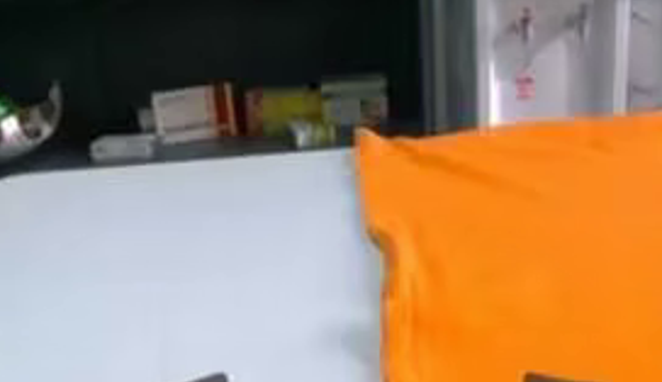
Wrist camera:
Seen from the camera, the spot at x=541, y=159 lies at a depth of 55.0 cm.
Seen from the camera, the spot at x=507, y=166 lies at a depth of 53.9 cm.
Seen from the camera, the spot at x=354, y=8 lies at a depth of 181.4 cm.
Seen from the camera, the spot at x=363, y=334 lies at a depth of 36.6 cm.
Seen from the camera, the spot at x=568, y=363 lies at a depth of 32.8 cm.
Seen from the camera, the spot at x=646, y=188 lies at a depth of 48.5 cm.
